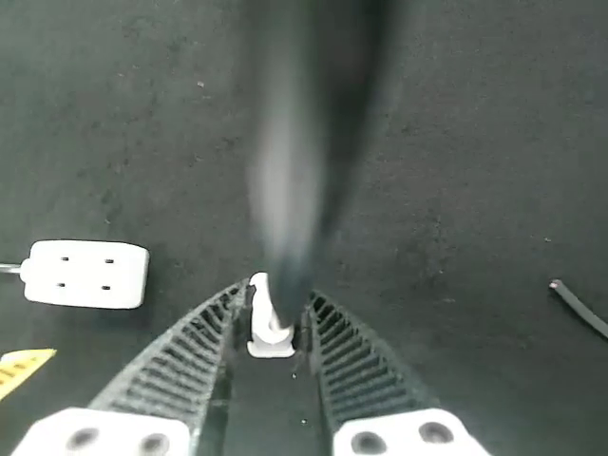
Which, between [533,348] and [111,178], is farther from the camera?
[111,178]

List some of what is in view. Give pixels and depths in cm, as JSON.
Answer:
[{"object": "small white plug", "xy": [268, 336], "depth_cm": 12.1}]

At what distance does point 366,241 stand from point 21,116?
0.604 ft

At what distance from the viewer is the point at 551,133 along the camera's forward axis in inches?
7.86

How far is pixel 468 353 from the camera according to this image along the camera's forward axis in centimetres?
19.2

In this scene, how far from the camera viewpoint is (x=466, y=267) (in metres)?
0.196

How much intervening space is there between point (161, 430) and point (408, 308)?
143mm

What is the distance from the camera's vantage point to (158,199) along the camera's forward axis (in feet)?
0.689

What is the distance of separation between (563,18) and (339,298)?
0.557 feet

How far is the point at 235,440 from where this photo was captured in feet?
0.644

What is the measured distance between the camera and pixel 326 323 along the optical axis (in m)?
0.107

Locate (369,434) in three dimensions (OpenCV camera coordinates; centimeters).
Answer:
(1.2, 3.7, 7.5)

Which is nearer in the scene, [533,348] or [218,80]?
[533,348]

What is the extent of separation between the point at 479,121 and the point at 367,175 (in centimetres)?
5.8

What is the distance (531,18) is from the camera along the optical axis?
205 mm

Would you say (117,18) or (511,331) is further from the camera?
(117,18)

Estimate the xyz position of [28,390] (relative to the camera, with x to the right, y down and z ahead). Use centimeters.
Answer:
(-12.9, 8.0, 20.5)

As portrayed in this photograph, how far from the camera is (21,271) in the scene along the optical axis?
21.0 centimetres
